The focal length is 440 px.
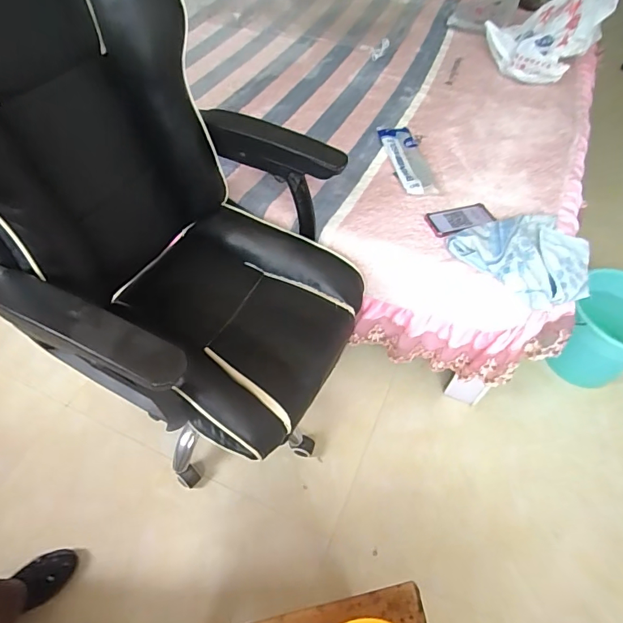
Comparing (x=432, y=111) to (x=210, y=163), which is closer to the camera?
(x=210, y=163)

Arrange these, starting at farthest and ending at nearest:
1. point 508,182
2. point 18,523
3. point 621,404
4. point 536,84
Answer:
1. point 536,84
2. point 621,404
3. point 508,182
4. point 18,523

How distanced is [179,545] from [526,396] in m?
1.084

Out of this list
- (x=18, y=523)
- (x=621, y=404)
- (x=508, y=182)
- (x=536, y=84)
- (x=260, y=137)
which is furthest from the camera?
(x=536, y=84)

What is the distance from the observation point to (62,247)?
2.282 feet

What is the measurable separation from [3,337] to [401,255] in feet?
3.973

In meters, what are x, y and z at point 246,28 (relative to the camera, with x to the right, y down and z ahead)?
(-0.276, -1.192, 1.842)

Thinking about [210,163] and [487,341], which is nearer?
[210,163]

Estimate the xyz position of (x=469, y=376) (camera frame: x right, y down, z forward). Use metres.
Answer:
(0.416, 0.171, 1.150)

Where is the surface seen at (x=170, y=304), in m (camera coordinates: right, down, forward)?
(-0.286, -0.013, 0.889)

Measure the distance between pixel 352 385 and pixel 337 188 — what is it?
0.600 metres

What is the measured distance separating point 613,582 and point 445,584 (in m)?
0.399

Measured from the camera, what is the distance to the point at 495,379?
3.582ft

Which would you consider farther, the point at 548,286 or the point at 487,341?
the point at 487,341

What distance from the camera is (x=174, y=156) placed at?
890 millimetres

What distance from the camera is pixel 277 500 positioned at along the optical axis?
1.143 m

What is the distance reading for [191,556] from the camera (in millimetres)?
1075

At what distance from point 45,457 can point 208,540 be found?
496 mm

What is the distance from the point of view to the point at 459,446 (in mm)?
1209

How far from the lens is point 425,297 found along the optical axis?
1.076 m

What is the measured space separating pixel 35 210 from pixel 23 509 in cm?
83.7

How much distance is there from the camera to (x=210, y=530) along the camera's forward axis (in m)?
1.104

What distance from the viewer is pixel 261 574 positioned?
1061mm
